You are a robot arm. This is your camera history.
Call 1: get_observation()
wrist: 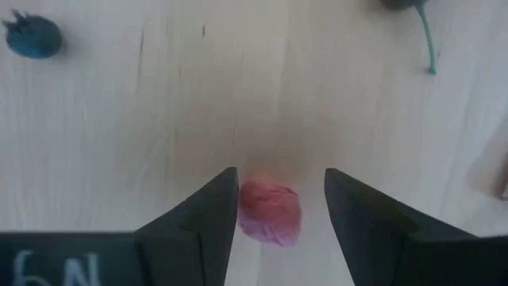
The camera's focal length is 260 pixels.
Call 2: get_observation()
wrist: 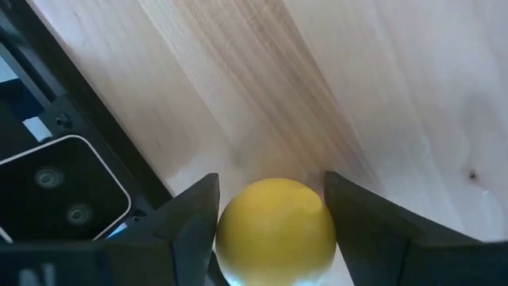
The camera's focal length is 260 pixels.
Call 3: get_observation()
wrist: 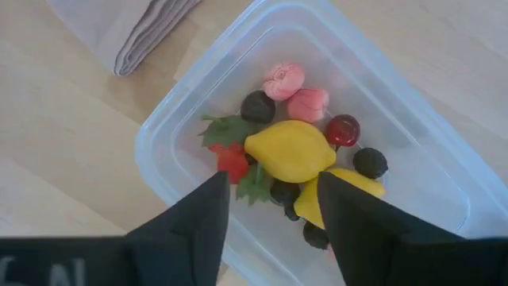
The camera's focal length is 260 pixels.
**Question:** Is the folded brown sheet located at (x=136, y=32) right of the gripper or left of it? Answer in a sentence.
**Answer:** Aligning the TCP with the folded brown sheet located at (x=136, y=32) requires a shift to the left.

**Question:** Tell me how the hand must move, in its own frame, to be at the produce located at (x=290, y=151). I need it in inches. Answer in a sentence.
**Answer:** The gripper-frame move from the fingertips to the produce located at (x=290, y=151) is 0.3 inches to the right, 0.1 inches up and 1.4 inches forward.

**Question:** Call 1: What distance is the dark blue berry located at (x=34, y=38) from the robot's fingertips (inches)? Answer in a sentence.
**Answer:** The dark blue berry located at (x=34, y=38) lies roughly 4.1 inches from the fingertips.

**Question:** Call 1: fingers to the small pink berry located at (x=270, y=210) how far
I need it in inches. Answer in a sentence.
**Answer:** Measured at the fingertips, my distance to the small pink berry located at (x=270, y=210) is 0.5 inches.

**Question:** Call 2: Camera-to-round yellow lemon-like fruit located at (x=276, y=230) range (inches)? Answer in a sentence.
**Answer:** The camera's distance to the round yellow lemon-like fruit located at (x=276, y=230) comes out to 3.4 inches.

